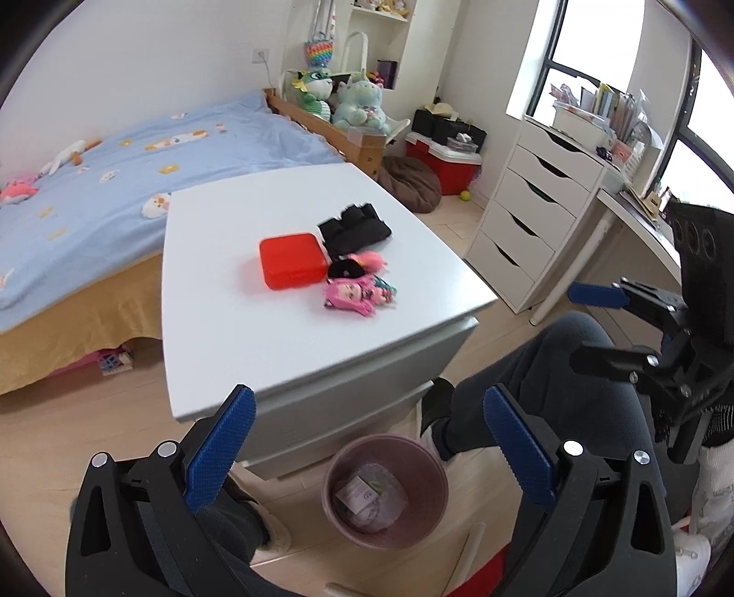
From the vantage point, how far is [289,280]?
258 millimetres

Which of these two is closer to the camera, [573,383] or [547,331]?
[573,383]

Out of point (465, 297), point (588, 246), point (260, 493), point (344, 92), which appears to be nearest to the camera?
point (465, 297)

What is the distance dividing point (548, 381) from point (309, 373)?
0.873ft

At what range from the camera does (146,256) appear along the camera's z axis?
40.5 cm

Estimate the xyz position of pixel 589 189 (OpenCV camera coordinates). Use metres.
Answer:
(0.672, -0.373, 0.612)

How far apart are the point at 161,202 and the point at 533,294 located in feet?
3.930

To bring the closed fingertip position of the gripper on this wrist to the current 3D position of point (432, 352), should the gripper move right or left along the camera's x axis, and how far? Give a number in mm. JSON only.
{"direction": "right", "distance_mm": 75}

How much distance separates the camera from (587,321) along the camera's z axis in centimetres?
27.7

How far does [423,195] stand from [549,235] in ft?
2.515

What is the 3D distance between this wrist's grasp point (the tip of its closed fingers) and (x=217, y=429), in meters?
0.073

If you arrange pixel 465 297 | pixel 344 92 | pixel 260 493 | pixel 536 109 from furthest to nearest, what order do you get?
pixel 536 109 → pixel 344 92 → pixel 260 493 → pixel 465 297

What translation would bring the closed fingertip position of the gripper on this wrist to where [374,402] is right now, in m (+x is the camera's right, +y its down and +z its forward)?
(0.006, 0.092, 0.248)

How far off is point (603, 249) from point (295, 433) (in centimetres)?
146.9

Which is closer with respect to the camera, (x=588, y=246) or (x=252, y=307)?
(x=252, y=307)

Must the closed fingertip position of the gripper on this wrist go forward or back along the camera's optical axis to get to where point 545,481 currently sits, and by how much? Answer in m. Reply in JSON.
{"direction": "back", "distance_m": 0.073}

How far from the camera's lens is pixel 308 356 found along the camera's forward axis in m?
0.221

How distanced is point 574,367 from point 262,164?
0.645 metres

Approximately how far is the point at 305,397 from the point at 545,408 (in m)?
0.266

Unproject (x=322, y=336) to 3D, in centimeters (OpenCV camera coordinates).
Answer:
(-4.0, 2.1, 23.6)

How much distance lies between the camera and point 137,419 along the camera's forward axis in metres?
0.527

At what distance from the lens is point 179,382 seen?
18.1cm

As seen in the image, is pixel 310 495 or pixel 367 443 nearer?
pixel 367 443

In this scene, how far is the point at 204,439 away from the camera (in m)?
0.071

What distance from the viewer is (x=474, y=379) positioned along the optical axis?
507 millimetres

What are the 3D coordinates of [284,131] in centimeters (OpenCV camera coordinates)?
(-26.6, -55.6, 71.6)

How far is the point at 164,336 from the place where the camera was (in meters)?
0.203
